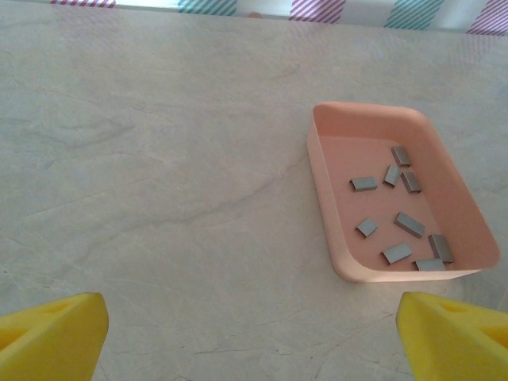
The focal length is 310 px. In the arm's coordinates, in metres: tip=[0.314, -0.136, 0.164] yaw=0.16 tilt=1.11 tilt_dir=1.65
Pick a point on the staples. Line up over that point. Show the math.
Staples: pixel (409, 224)
Where the gripper would land: (215, 374)
Error right in the image ~ 0.173 m
Error up in the image ~ 0.122 m
Image right, in the arm's axes = (cos(yaw), sin(yaw)) = (cos(0.16), sin(0.16)) = (0.987, 0.159)
Image up, in the arm's axes = (-sin(yaw), cos(yaw)) = (-0.159, 0.987)
Move = error right * image right + error up * image up = 0.173 * (0.987, 0.159) + 0.122 * (-0.159, 0.987) = (0.151, 0.148) m
Goal = tip + move = (0.314, -0.136) + (0.151, 0.148) = (0.465, 0.012) m
Length of the move = sqrt(0.151**2 + 0.148**2) = 0.211 m
Lined up to begin with (within 0.02 m)? 0.211 >= 0.02, so no
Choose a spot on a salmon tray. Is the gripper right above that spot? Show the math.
Salmon tray: pixel (325, 190)
Where the gripper would land: (215, 374)
Error right in the image ~ 0.085 m
Error up in the image ~ 0.135 m
Image right, in the arm's axes = (cos(yaw), sin(yaw)) = (cos(0.16), sin(0.16)) = (0.987, 0.159)
Image up, in the arm's axes = (-sin(yaw), cos(yaw)) = (-0.159, 0.987)
Move = error right * image right + error up * image up = 0.085 * (0.987, 0.159) + 0.135 * (-0.159, 0.987) = (0.062, 0.147) m
Goal = tip + move = (0.314, -0.136) + (0.062, 0.147) = (0.376, 0.011) m
Length of the move = sqrt(0.062**2 + 0.147**2) = 0.160 m
Lined up (within 0.02 m)? 0.160 >= 0.02, so no
